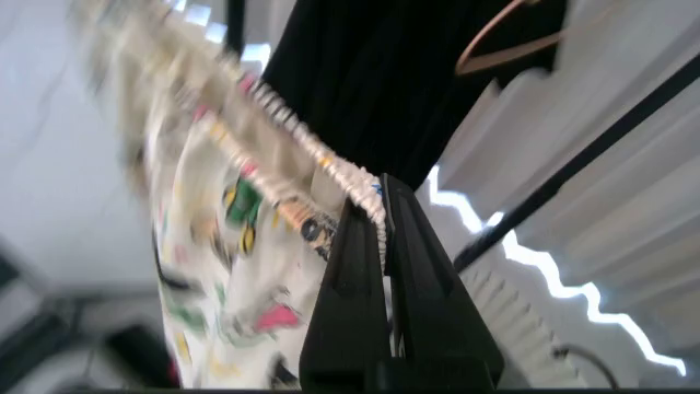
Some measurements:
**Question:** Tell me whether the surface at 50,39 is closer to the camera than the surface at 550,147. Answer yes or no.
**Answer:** no

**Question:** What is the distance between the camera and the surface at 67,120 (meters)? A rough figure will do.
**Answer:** 1.20 meters

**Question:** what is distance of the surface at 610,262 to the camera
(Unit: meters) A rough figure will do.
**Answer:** 1.13 meters

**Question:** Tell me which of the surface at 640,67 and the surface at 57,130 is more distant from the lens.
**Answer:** the surface at 57,130

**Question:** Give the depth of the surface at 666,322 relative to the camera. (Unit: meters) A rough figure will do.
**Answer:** 1.13 meters

